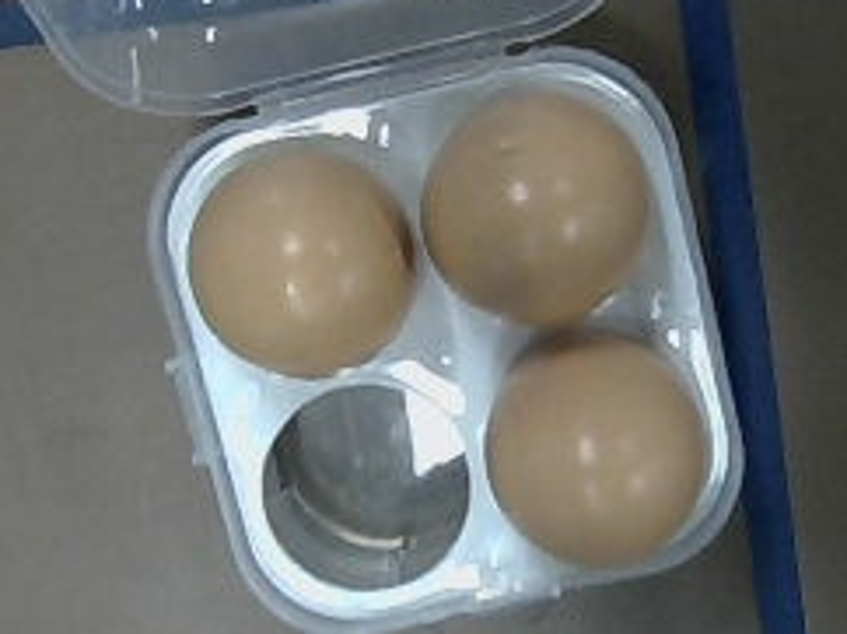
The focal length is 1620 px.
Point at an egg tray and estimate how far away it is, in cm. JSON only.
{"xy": [341, 579], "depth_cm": 32.5}
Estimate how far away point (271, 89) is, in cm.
30.8
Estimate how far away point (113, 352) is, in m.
0.343
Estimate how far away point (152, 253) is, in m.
0.306
